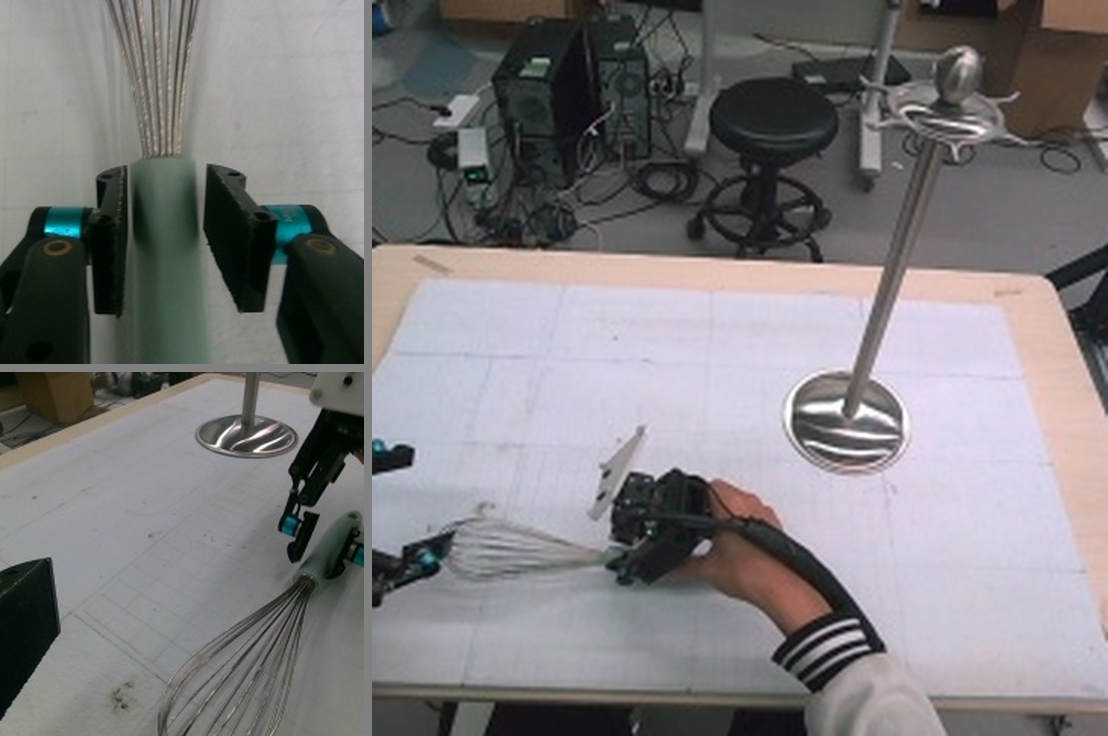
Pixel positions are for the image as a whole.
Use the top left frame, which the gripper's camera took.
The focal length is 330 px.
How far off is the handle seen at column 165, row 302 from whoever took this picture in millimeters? 84 millimeters.
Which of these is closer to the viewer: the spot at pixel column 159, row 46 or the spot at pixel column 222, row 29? The spot at pixel column 159, row 46.
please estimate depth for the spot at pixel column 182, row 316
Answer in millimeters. 84 millimeters.
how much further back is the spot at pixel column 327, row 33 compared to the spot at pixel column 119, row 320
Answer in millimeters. 37 millimeters.
